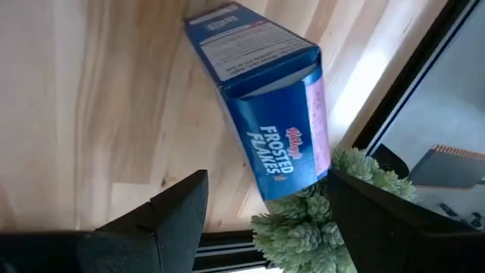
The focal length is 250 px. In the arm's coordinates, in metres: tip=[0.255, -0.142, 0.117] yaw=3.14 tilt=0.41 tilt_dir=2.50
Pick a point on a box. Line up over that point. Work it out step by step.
Box: at (261, 61)
Spot straight below the gripper: (266, 171)
Gap right in the picture ≈ 0.000 m
Gap up in the picture ≈ 0.048 m
Picture right, in the arm's axes = (cos(yaw), sin(yaw)) = (cos(3.14), sin(3.14)) = (-1.000, 0.002)
Picture up, in the arm's axes = (-sin(yaw), cos(yaw)) = (-0.002, -1.000)
Move = gap right × picture right + gap up × picture up = 0.000 × (-1.000, 0.002) + 0.048 × (-0.002, -1.000) = (0.000, -0.048) m
New position = tip + move = (0.255, -0.142) + (0.000, -0.048) = (0.255, -0.190) m
Distance to move = √(0.000² + (-0.048)²) = 0.048 m
Lined up already (within 0.02 m)? 0.048 ≥ 0.02, so no
